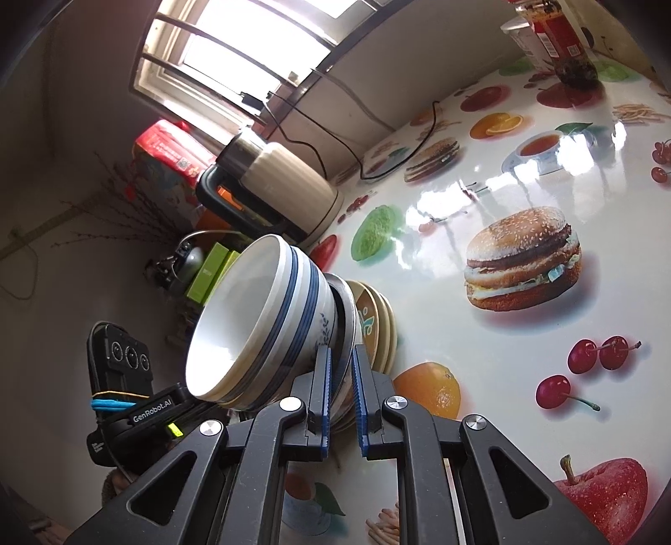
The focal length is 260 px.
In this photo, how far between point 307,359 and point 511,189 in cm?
21.3

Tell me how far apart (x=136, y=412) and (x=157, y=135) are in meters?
0.713

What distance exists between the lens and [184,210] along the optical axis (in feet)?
2.061

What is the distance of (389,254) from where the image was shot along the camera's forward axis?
0.889ft

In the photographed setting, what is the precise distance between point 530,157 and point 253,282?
271 millimetres

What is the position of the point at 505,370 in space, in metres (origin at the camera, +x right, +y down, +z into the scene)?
(0.100, 0.050, 0.121)

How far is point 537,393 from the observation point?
0.099m

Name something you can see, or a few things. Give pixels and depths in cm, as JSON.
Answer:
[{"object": "bowls", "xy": [268, 319], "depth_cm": 10.7}]

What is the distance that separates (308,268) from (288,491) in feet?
0.728

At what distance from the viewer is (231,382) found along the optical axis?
105mm

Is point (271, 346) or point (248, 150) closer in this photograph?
point (271, 346)

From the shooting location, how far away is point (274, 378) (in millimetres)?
112

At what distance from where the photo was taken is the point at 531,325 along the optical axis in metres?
0.120

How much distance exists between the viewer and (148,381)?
196 millimetres

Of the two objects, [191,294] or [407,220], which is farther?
[191,294]

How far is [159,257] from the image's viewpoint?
916 millimetres

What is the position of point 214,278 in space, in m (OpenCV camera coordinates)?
(-0.279, -0.016, 0.554)

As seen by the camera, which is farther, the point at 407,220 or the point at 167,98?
the point at 167,98
